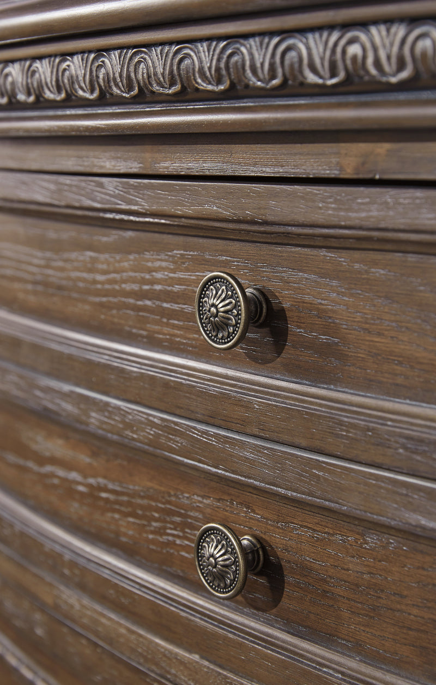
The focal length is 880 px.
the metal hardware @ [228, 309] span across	3.2 centimeters
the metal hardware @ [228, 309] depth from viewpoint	36.5 centimeters
